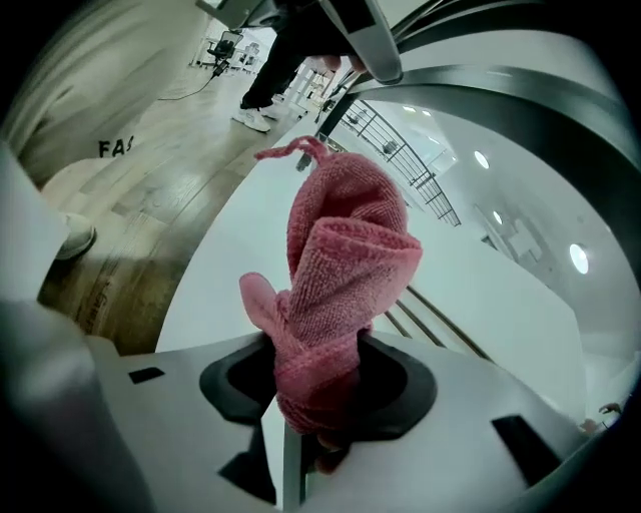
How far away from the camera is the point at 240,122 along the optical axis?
80.2 centimetres

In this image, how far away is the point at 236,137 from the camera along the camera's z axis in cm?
67.5
